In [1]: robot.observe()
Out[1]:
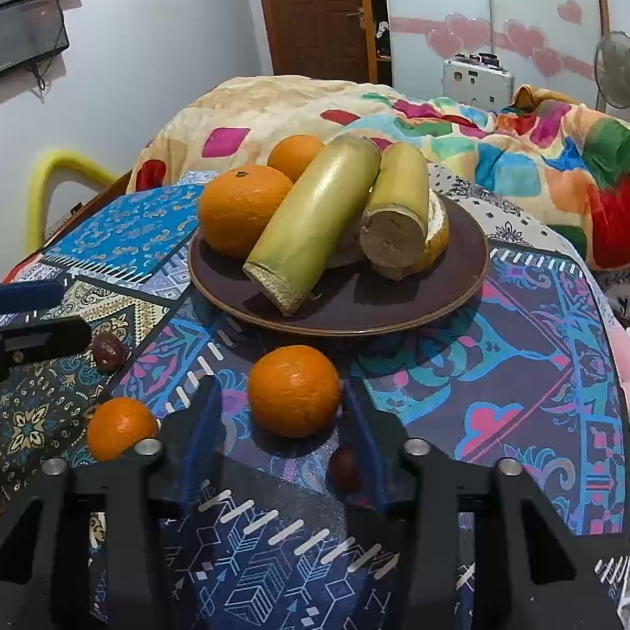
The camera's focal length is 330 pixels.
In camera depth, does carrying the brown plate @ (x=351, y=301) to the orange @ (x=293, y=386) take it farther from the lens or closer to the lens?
Closer
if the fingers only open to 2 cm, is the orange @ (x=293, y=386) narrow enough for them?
No
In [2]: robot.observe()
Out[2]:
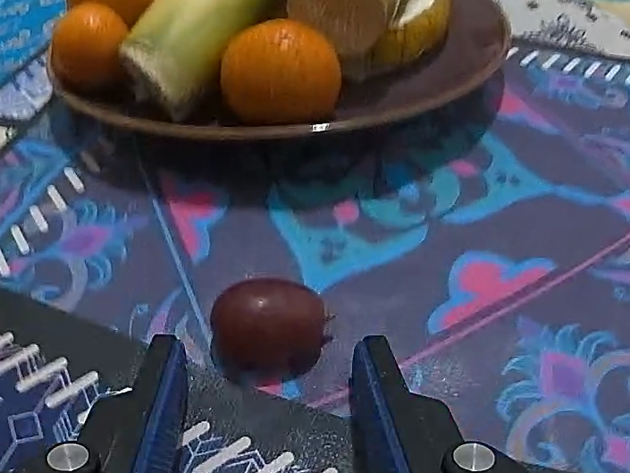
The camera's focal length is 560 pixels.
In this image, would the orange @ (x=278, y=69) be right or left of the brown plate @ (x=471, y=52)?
Left
